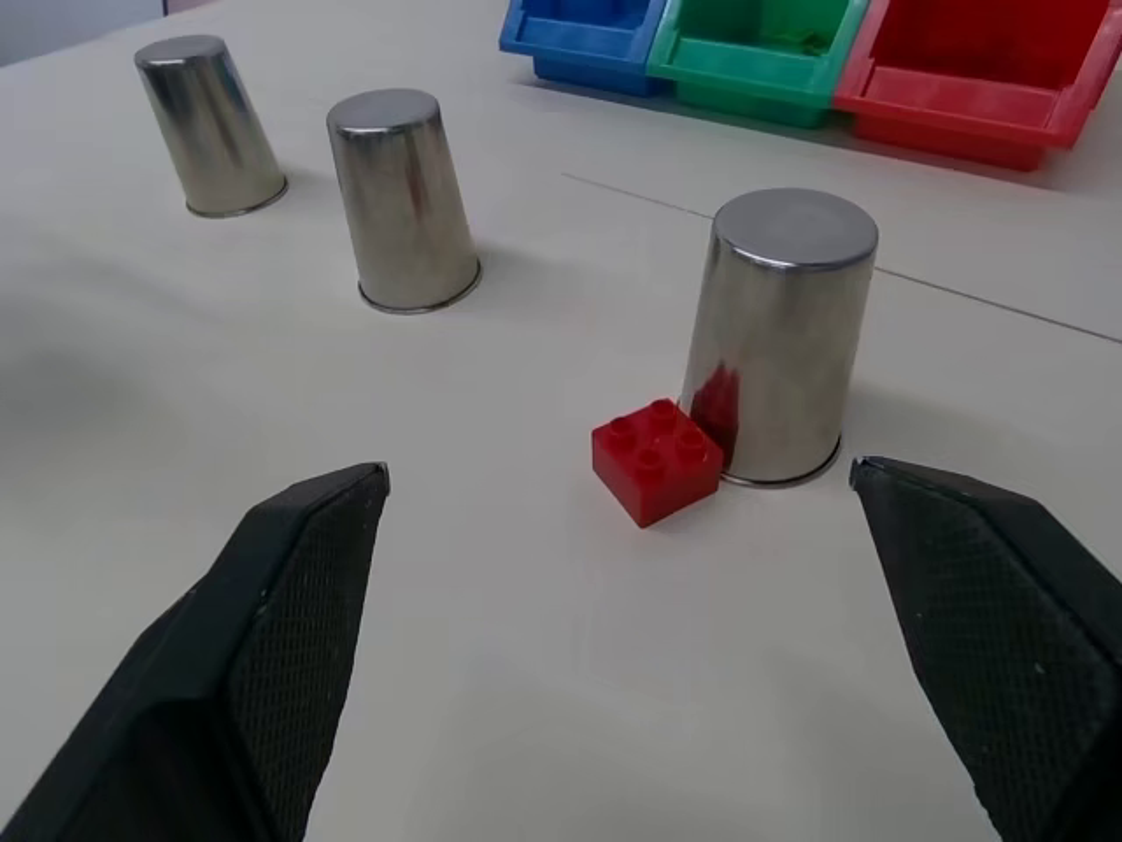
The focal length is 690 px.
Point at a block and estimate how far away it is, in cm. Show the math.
Position in the image: (658, 460)
Endpoints: (607, 485), (707, 433)
Size in the image = √((707 - 607)² + (485 - 433)²) = 113 px
Physical size ≈ 3.6 cm
Distance = focal length · physical size / size in the image = 690 · 3.6 / 113 = 22.0 cm
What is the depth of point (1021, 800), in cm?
6.6
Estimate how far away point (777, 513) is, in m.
0.221
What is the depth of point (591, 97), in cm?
49.0
